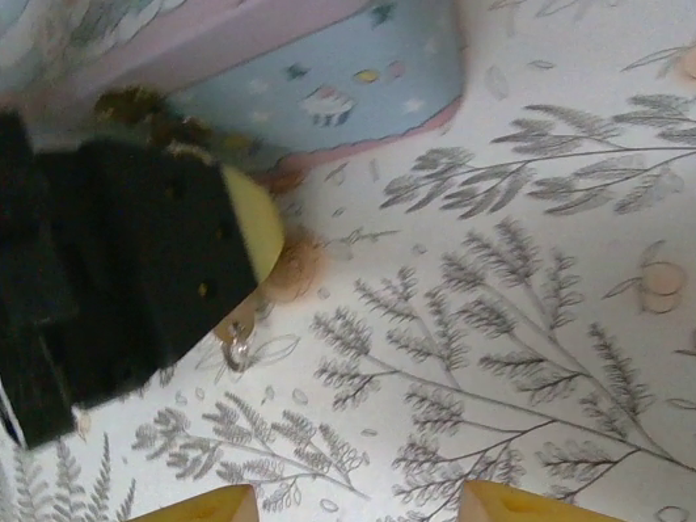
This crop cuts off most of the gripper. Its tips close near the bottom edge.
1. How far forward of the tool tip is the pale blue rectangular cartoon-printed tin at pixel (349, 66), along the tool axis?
8.7 centimetres
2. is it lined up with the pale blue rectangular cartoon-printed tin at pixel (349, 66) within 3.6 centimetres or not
no
